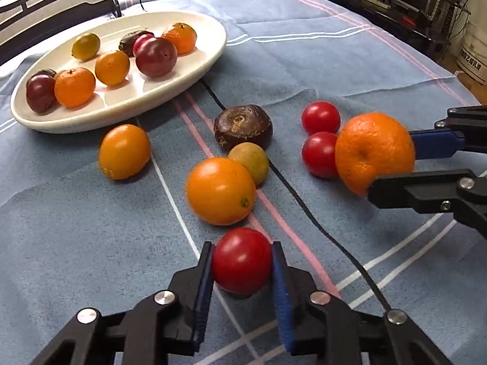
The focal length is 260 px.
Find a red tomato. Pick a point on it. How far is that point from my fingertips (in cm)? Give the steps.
Where the fingertips would meet: at (240, 253), depth ≈ 13.1 cm
Red tomato: at (243, 254), depth ≈ 10.5 cm
Forward = object depth - fingertip depth = 10.5 - 13.1 = -2.6 cm
Right of the fingertips ≈ 0.1 cm
Down from the fingertips ≈ -0.7 cm
Total distance = √(forward² + right² + down²) = √((-2.6)² + 0.1² + (-0.7)²) = 2.7 cm
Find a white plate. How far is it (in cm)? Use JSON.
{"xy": [95, 115], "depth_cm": 15.8}
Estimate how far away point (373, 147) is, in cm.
11.0
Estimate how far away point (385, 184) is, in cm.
10.6
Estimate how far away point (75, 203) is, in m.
0.152
